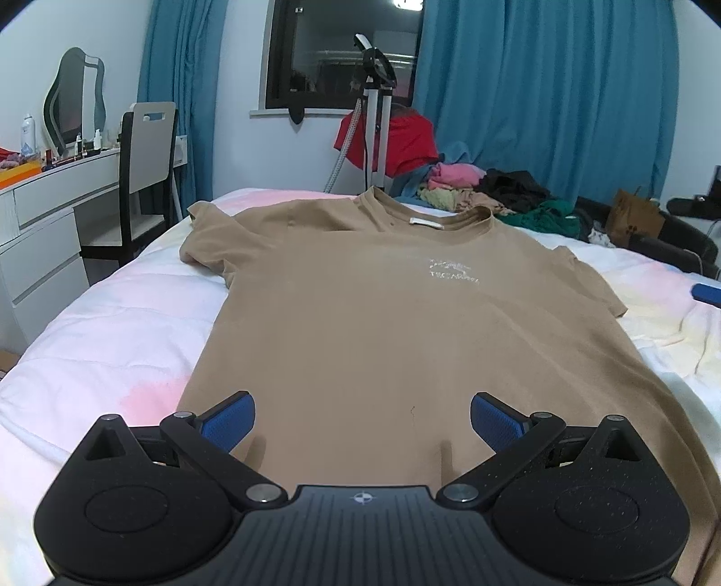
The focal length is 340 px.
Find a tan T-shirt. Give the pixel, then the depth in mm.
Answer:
(360,315), 279 mm

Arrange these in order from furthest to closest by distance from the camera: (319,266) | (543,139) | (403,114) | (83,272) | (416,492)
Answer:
(543,139)
(403,114)
(83,272)
(319,266)
(416,492)

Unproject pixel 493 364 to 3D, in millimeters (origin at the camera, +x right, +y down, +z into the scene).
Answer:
(93, 36, 234)

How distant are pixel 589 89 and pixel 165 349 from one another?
2051mm

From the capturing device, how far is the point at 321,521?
2.11 inches

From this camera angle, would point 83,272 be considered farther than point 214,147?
No

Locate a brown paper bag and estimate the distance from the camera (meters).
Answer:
(633,216), 1.289 meters

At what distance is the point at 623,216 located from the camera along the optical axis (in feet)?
4.357

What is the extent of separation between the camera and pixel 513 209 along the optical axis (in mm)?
1239

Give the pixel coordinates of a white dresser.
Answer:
(44, 220)

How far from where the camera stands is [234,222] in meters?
0.387

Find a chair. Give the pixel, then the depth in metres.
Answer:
(143, 179), 1.021 metres

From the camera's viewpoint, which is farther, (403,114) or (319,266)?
(403,114)

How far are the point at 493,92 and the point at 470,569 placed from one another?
178.1cm

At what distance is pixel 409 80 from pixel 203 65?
1.107m

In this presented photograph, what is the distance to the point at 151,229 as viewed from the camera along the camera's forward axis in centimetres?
120.4

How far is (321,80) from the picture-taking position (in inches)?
58.62

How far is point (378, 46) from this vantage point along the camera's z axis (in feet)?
4.501

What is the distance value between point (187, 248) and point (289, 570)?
1.274 feet

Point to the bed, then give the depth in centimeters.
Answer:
(112, 324), 24.3 centimeters

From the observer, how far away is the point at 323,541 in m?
0.049

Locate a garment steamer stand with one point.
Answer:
[376,130]

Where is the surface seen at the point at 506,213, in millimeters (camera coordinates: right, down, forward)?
(550, -405, 1210)
